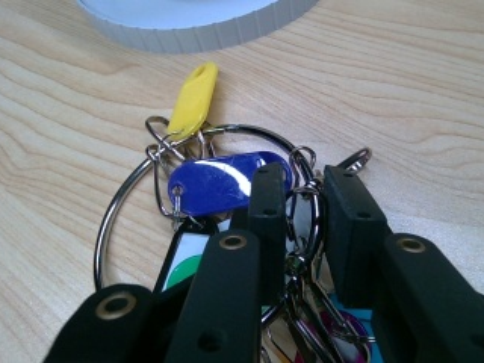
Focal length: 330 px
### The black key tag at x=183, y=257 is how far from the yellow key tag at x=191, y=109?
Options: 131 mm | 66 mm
66 mm

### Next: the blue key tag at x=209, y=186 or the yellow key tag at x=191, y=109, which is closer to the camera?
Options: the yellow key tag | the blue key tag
the blue key tag

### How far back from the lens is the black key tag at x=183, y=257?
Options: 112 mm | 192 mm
112 mm

